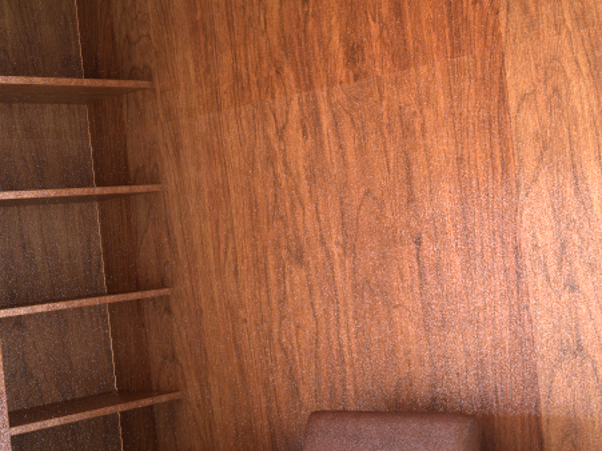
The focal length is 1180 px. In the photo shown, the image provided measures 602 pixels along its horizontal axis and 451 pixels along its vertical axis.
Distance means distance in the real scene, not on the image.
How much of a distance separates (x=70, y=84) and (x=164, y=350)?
103 centimetres

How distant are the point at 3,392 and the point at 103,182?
3.44 feet

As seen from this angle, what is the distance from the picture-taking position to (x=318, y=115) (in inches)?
150

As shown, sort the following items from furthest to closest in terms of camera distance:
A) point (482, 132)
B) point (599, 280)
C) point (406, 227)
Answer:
point (406, 227), point (482, 132), point (599, 280)

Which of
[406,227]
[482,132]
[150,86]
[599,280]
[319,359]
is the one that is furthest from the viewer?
[150,86]

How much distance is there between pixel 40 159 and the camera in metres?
4.55

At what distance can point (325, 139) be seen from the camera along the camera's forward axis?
3.79m

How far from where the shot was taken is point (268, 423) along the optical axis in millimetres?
4068

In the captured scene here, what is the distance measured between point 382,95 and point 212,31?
0.82 meters

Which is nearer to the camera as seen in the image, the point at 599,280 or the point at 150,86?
the point at 599,280

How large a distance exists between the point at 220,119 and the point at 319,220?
0.58m

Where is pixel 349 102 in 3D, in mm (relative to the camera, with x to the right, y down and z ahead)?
(151, -385, 3702)

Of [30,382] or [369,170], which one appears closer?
[369,170]

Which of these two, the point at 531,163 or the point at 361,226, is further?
the point at 361,226

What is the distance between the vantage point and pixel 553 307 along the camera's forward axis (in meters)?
3.20

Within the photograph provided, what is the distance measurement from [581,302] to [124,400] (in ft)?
6.04

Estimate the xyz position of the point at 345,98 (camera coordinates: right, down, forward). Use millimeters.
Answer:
(139, -399, 3712)

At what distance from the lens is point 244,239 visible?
4.10 meters

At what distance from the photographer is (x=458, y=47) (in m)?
3.37

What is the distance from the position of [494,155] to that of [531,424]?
766 millimetres

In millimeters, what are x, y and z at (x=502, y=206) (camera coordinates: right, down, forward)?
(567, -55, 3297)

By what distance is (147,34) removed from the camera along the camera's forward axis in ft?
14.5

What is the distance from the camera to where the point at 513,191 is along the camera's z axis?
327 centimetres
